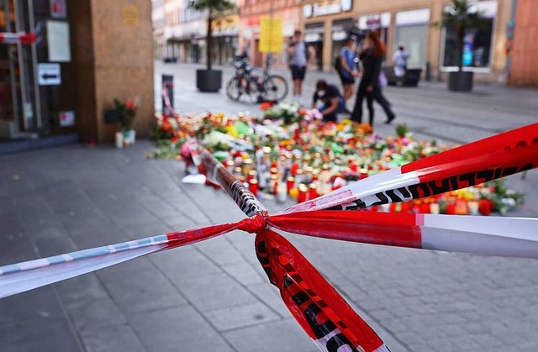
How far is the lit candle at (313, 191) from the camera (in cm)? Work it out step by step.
Endpoints: (311, 183), (313, 198)
True size ≈ 15.0 cm
Size in the image = √((313 - 311)² + (198 - 183)²) = 15 px
Focal length ≈ 560 px
Depth = focal length · true size / size in the image = 560 · 15.0 / 15 = 560.0 cm
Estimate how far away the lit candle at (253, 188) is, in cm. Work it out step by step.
Endpoints: (254, 178), (255, 196)
True size ≈ 17.2 cm
Size in the image = √((255 - 254)² + (196 - 178)²) = 18 px
Depth = focal length · true size / size in the image = 560 · 17.2 / 18 = 535.1 cm
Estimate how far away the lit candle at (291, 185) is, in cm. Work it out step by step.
Endpoints: (289, 176), (289, 194)
True size ≈ 17.5 cm
Size in the image = 194 - 176 = 18 px
Depth = focal length · true size / size in the image = 560 · 17.5 / 18 = 544.4 cm
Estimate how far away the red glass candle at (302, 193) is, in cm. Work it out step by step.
Endpoints: (303, 183), (301, 202)
True size ≈ 18.0 cm
Size in the image = √((303 - 301)² + (202 - 183)²) = 19 px
Depth = focal length · true size / size in the image = 560 · 18.0 / 19 = 530.5 cm
